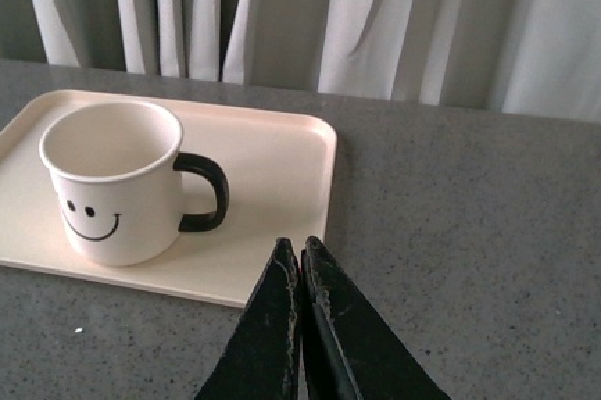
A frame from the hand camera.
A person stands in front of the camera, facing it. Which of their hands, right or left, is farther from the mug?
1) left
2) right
1
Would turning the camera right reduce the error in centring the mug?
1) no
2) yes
1
